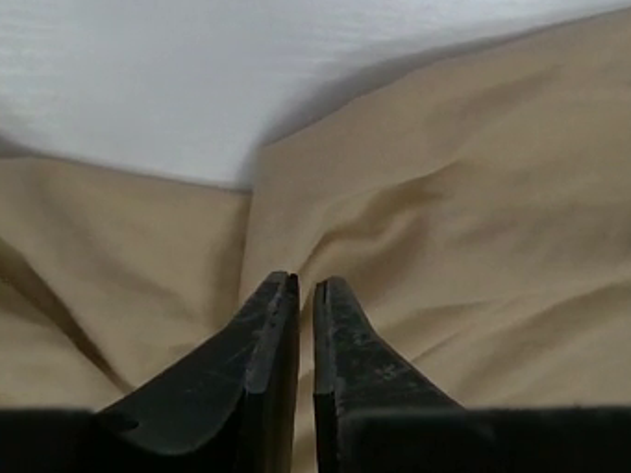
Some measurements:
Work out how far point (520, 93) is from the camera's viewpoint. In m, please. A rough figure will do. 0.24 m
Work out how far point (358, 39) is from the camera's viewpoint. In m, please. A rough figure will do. 0.23 m
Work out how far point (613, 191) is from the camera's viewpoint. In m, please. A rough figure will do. 0.27 m
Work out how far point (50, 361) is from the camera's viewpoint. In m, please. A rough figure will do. 0.23 m
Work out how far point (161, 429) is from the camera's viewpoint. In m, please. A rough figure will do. 0.07 m
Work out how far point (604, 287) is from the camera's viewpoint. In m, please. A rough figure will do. 0.29 m
